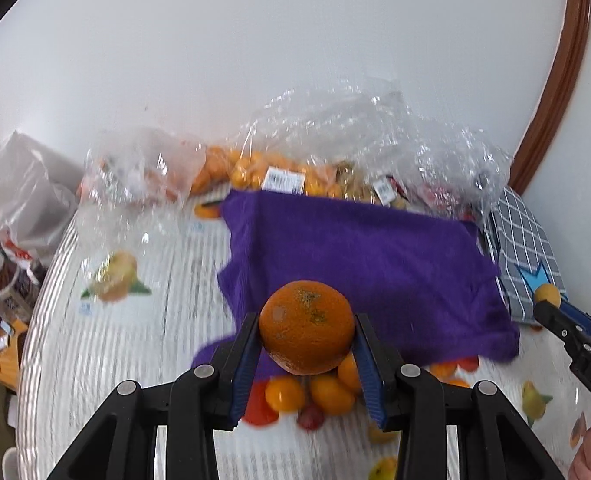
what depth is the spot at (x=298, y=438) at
About 17.4 centimetres

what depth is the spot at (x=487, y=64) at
About 35.4 centimetres

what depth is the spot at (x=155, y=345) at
About 20.8 centimetres

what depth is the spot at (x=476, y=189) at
About 37.5 centimetres

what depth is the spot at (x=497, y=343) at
About 23.1 centimetres

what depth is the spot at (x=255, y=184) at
About 38.2 centimetres

